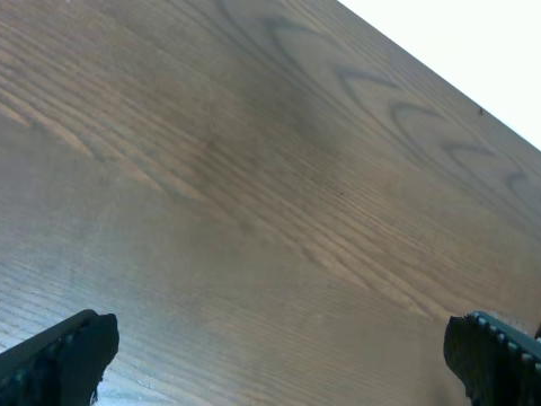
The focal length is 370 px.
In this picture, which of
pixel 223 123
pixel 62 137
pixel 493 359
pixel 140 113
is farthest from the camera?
pixel 223 123

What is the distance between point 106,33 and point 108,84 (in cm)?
5.7

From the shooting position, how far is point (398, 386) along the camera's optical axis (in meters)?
0.44

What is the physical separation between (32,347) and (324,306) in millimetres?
380

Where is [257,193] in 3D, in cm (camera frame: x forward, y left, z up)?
(41.9, 1.4, 1.1)

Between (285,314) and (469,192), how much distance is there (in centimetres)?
34.1

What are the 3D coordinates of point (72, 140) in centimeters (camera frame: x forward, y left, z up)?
(36.1, 19.2, 6.1)

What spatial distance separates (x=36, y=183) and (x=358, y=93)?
1.283ft

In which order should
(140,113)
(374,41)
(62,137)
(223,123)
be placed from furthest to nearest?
(374,41) → (223,123) → (140,113) → (62,137)

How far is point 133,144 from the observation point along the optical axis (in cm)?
38.1

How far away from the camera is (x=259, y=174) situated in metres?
0.42

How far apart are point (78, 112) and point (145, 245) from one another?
0.15 m

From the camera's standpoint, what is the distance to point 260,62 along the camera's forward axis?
1.471 ft

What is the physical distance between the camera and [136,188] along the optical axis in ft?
1.23

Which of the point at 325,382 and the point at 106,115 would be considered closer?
the point at 106,115

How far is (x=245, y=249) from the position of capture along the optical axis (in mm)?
403

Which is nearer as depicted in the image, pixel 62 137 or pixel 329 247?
pixel 62 137

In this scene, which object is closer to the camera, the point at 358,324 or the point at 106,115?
the point at 106,115

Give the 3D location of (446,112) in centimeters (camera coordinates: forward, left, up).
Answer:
(54.9, -27.1, 13.9)

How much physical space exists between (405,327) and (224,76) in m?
0.38

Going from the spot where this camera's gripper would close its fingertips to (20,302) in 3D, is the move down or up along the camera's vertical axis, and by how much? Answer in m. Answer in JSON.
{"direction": "down", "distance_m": 0.053}

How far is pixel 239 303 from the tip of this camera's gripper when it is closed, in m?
0.31

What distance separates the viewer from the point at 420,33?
1.656 feet

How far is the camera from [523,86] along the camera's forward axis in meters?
0.52

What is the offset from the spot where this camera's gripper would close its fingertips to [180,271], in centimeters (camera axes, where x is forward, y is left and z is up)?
(28.1, 9.4, -3.6)

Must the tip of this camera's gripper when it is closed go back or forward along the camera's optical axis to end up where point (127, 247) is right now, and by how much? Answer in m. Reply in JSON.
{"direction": "forward", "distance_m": 0.267}

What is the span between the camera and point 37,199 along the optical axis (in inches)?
13.50
